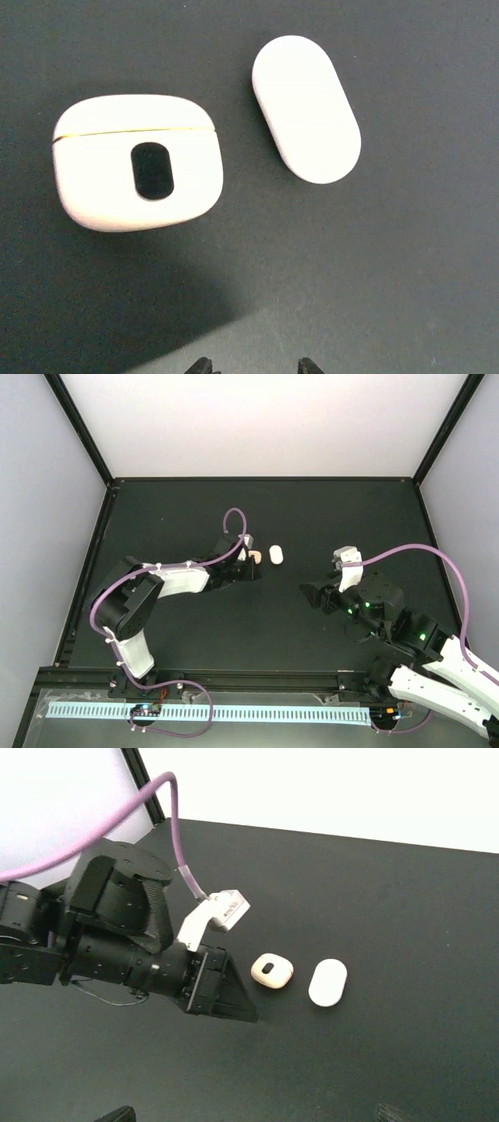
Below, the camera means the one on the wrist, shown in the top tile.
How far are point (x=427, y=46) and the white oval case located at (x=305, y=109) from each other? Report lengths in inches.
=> Roughly 5.4in
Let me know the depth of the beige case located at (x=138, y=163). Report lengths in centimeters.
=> Roughly 10.4cm
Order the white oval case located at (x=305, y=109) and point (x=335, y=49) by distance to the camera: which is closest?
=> The white oval case located at (x=305, y=109)
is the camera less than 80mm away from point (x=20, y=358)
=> No
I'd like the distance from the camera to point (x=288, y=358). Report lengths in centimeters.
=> Roughly 13.8cm
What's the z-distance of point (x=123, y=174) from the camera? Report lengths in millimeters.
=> Roughly 101mm
